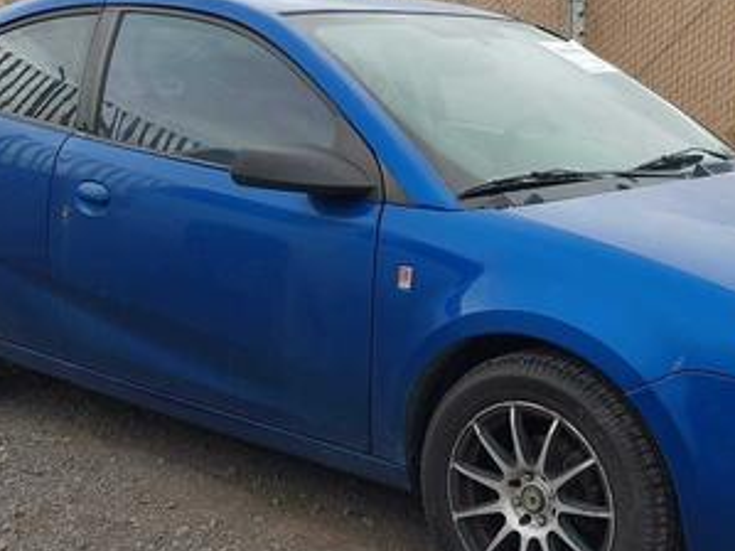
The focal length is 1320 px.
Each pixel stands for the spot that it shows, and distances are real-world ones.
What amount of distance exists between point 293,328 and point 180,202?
1.82 ft

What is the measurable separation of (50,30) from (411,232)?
1862 millimetres

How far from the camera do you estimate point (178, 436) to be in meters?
4.65

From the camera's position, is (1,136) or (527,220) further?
(1,136)

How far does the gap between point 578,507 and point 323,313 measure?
0.90 metres

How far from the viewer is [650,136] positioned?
4088 mm

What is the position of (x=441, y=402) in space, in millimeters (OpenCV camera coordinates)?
(188, 321, 3348)

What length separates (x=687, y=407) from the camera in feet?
9.35

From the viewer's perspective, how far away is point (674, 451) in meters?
2.88

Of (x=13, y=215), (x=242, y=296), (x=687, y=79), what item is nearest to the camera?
(x=242, y=296)

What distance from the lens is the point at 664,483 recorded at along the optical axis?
2936 millimetres

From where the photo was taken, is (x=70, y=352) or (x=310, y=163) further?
(x=70, y=352)

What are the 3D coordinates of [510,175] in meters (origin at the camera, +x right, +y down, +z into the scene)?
(0.38, -0.27, 3.54)

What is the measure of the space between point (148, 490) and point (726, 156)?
2.11m

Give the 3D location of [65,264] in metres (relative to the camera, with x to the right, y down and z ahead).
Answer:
(-0.94, -0.03, 4.27)

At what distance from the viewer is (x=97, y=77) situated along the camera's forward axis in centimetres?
437

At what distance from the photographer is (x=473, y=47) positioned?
13.7 feet

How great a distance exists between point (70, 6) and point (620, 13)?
11.7m

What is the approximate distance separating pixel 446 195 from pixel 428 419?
0.58 meters

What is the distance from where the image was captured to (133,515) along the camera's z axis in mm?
4000

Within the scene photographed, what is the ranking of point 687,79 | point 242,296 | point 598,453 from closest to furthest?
point 598,453 < point 242,296 < point 687,79

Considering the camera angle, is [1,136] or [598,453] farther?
[1,136]

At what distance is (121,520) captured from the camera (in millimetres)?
3970
